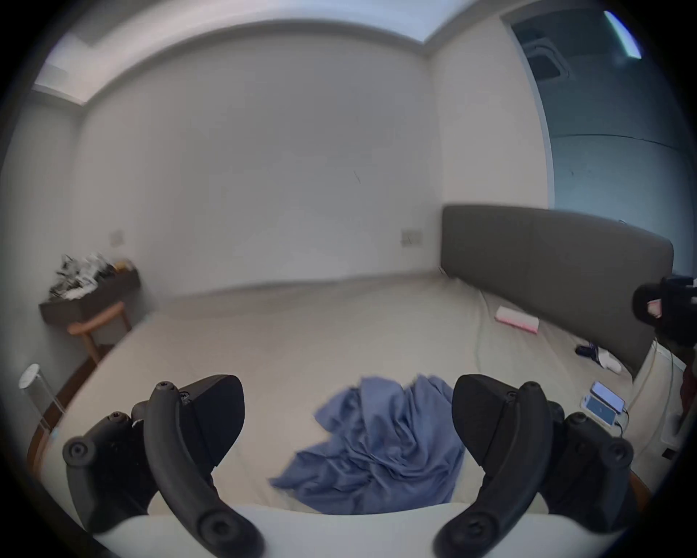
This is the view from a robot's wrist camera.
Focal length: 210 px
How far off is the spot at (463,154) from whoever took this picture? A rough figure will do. 109 cm
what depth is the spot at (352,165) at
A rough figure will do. 116 cm
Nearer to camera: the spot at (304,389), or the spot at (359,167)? The spot at (304,389)
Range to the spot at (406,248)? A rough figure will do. 140 cm
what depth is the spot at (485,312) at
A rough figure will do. 87 cm
